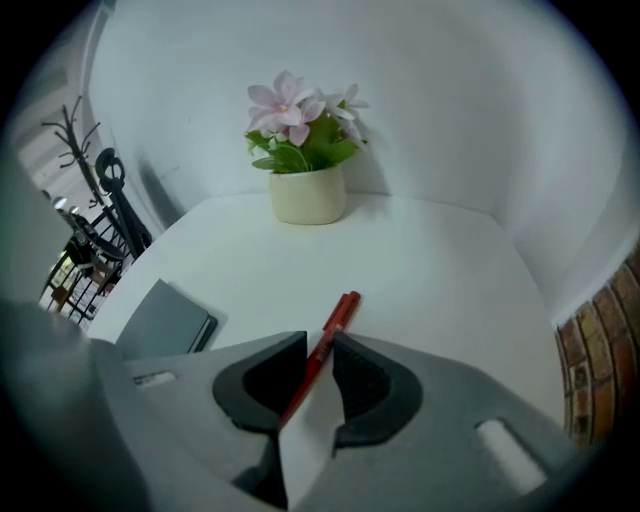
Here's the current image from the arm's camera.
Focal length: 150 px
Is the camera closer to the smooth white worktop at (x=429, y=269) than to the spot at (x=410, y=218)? yes
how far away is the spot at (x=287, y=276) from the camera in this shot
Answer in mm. 170 mm
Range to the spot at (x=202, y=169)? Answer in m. 0.380 m
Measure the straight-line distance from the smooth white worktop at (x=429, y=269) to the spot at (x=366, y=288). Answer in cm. 8.3 cm
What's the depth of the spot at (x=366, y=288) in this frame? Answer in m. 0.149 m
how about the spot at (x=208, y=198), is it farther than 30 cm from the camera yes
